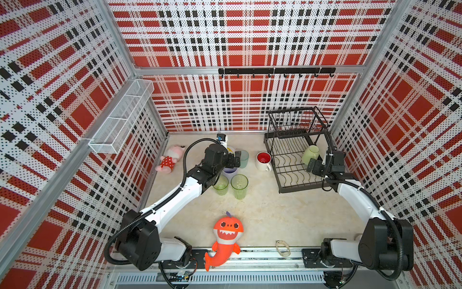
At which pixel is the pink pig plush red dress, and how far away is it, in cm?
(168, 161), 100.3 cm
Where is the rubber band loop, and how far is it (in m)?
(285, 254), 0.744 m
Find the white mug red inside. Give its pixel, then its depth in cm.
(264, 159), 106.6 cm
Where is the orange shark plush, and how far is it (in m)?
(227, 230), 0.755 m
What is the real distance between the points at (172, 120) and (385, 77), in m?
1.201
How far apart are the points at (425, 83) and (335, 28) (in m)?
0.418
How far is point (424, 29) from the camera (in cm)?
63.7
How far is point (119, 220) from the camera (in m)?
0.818
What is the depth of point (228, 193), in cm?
94.9
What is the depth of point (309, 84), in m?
1.009
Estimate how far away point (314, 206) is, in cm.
90.4
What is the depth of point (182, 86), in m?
1.003
